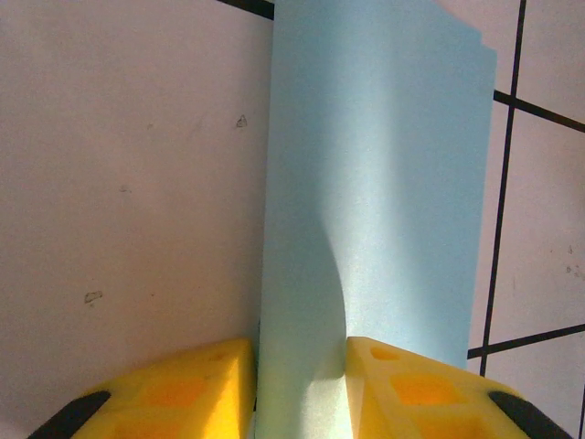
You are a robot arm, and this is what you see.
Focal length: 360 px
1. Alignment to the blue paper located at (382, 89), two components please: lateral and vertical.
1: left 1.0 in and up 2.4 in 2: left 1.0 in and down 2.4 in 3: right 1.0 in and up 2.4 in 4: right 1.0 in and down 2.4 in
3
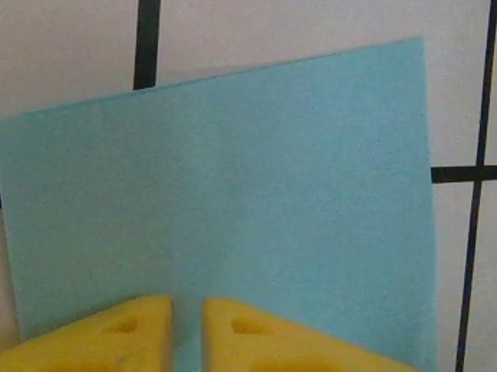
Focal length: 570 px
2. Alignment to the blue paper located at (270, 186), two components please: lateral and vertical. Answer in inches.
right 0.6 in and up 0.5 in
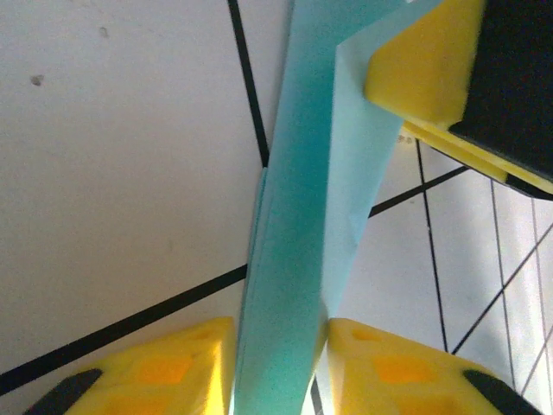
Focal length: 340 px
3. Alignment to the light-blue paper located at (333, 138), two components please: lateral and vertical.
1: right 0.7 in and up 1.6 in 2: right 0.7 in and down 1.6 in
1
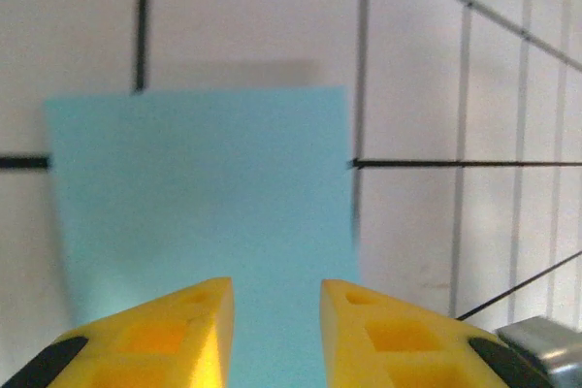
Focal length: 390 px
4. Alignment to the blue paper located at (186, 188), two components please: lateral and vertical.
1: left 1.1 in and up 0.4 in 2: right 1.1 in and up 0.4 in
1
